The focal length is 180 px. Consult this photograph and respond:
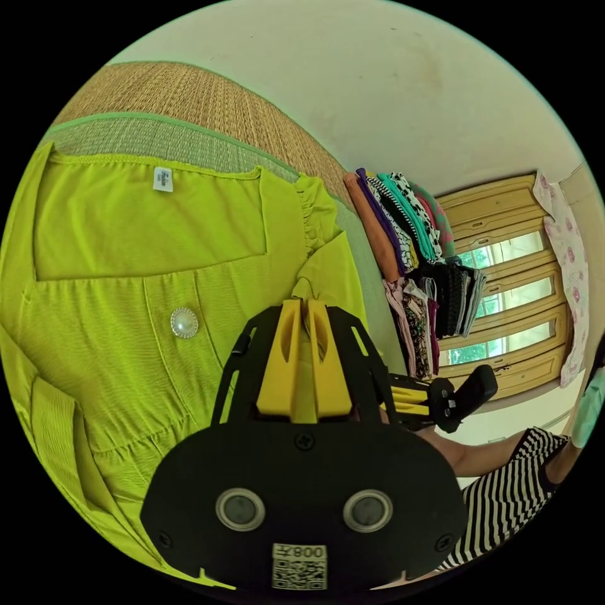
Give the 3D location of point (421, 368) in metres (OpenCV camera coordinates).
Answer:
(0.746, 0.387, 0.934)

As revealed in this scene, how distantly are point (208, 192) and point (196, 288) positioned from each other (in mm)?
150

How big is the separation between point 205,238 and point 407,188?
104.8cm

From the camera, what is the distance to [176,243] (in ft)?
0.543

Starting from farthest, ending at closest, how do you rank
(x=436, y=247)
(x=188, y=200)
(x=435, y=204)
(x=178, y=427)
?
1. (x=435, y=204)
2. (x=436, y=247)
3. (x=188, y=200)
4. (x=178, y=427)

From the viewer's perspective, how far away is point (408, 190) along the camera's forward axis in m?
0.741

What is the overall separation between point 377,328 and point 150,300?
704 mm

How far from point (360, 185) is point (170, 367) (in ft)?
3.707

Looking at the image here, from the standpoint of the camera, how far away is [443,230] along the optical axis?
125.7 cm

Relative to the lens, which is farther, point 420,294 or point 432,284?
point 432,284

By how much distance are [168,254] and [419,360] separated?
4.051 ft

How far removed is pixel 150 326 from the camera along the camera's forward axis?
0.132 metres

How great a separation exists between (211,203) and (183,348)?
19.8cm

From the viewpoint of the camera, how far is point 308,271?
1.074 feet

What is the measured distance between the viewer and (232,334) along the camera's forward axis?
0.663ft

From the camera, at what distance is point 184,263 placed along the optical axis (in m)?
0.172

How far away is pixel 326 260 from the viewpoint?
1.172ft

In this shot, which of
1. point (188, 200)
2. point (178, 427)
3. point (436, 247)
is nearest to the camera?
point (178, 427)

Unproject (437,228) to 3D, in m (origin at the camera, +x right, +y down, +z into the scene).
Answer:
(1.251, -0.739, 1.278)

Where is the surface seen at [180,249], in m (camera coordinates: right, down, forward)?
(-0.143, -0.067, 0.170)

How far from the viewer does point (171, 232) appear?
0.528 ft

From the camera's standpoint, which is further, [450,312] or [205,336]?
[450,312]

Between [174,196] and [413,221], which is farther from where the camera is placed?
[413,221]
